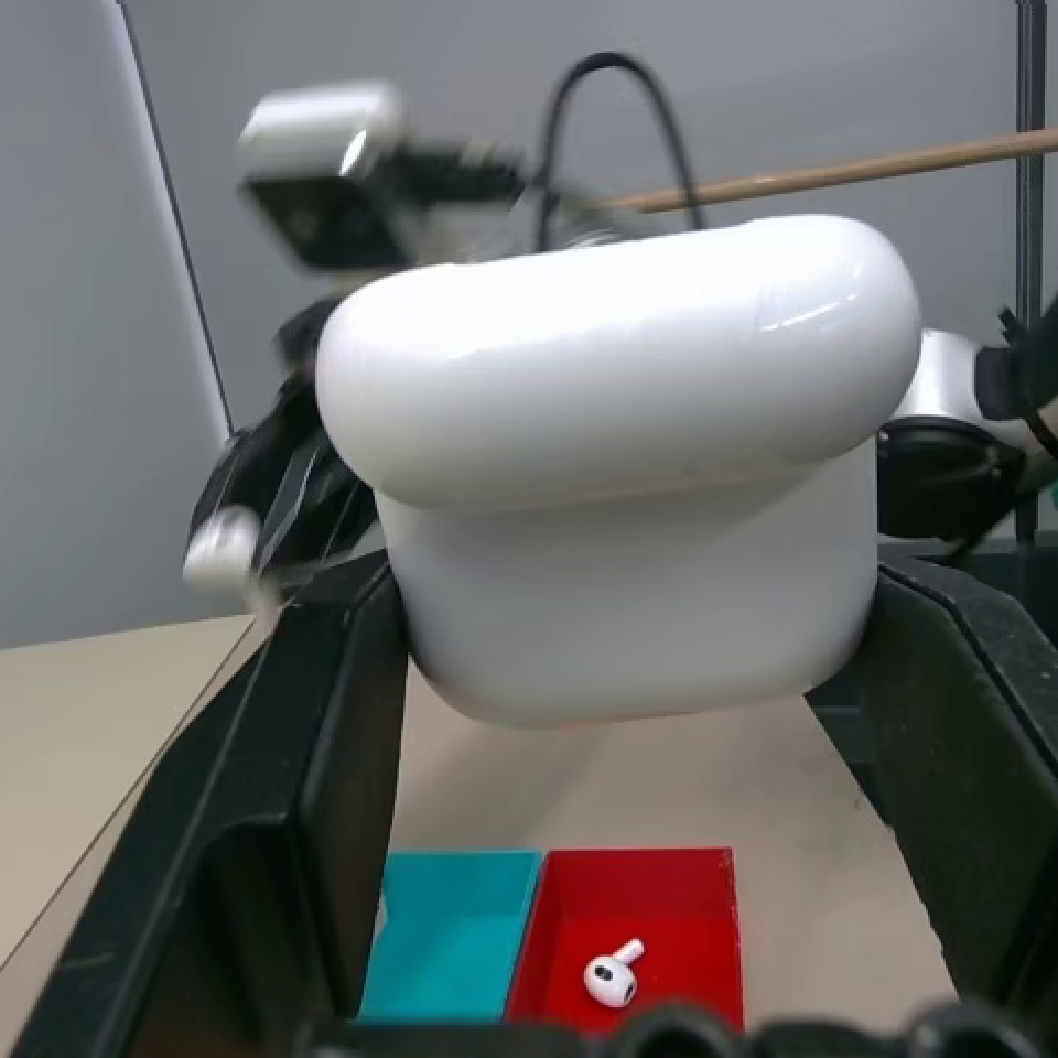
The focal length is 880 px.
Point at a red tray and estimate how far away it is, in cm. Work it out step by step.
Pixel: (666, 898)
Opposite edges: (526, 941), (740, 938)
Apparent size = sqrt((740 - 526)^2 + (941 - 938)^2) = 214 px
Real size ≈ 7.7 cm
Depth = focal length * real size / apparent size = 880 * 7.7 / 214 = 31.7 cm
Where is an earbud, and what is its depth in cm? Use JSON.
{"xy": [609, 979], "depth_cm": 29.6}
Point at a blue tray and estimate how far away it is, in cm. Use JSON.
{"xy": [417, 948], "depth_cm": 33.4}
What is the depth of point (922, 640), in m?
0.08
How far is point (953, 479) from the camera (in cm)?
33.6
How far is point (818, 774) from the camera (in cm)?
40.0
